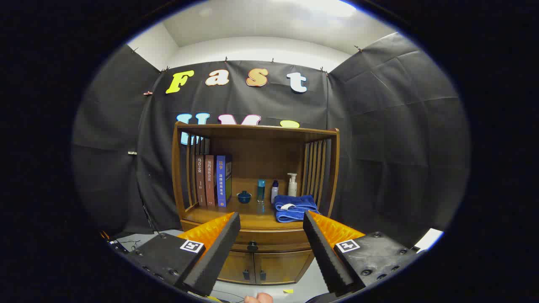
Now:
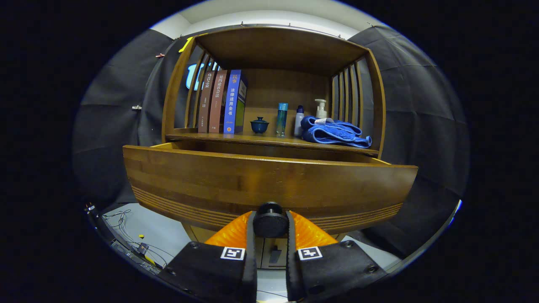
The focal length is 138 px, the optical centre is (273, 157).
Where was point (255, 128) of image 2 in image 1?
[241, 200]
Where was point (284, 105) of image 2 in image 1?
[262, 182]
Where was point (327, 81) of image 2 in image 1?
[301, 146]
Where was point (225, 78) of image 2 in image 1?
[213, 164]
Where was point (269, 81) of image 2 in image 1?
[250, 153]
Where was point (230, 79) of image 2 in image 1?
[217, 165]
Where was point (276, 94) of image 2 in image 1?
[256, 164]
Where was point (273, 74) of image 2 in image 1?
[253, 146]
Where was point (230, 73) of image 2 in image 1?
[216, 159]
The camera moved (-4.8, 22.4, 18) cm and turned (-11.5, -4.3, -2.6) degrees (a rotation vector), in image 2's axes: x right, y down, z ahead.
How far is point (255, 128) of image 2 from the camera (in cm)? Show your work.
Same point in image 1: (241, 200)
Lens distortion: too large to triangulate
Estimated depth ≈ 49.7 cm
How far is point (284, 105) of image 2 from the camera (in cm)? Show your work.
Same point in image 1: (262, 182)
Lens distortion: too large to triangulate
Estimated depth ≈ 48.2 cm
